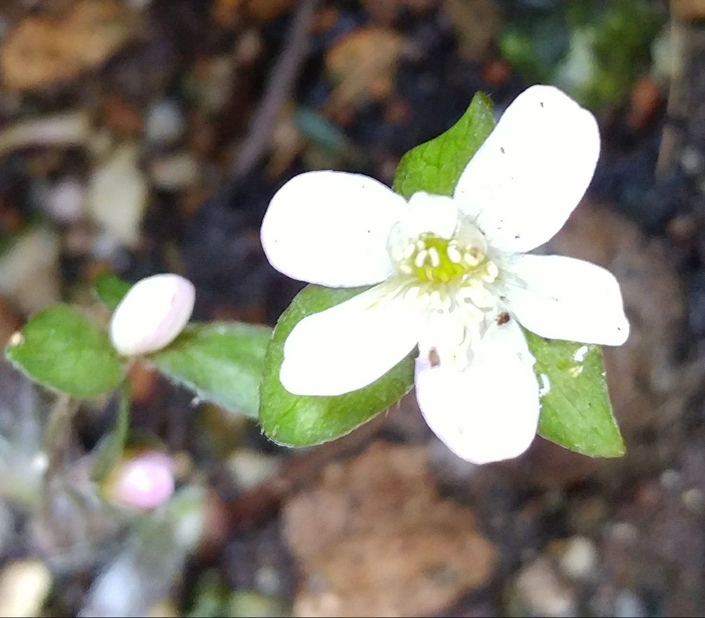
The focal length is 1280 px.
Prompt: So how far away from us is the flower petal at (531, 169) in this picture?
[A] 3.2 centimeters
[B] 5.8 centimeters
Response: B

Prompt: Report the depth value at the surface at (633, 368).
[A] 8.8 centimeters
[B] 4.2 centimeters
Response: A

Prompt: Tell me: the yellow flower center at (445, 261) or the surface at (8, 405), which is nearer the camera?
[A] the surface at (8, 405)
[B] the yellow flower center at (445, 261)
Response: B

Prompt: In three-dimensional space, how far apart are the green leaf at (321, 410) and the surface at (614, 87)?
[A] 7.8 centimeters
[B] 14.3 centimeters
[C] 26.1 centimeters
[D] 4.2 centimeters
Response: D

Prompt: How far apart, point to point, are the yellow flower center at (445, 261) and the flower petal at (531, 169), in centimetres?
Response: 0.6 centimeters.

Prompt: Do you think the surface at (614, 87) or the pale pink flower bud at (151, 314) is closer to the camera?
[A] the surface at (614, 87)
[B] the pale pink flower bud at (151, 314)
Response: B

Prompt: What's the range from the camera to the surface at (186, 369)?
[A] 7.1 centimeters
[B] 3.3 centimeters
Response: A

